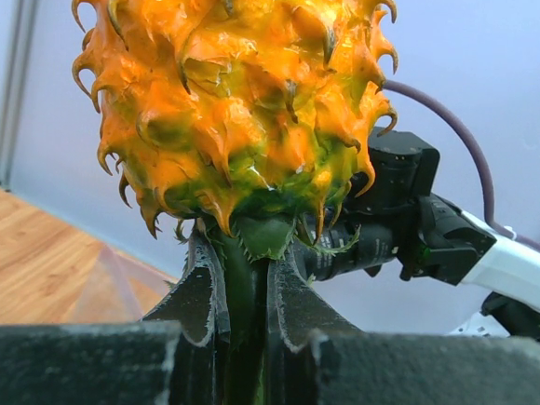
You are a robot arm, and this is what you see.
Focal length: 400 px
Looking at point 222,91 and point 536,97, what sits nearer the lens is point 222,91.
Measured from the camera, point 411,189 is 33 cm away.
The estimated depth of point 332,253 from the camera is 31 cm.
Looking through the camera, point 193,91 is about 10 cm away.
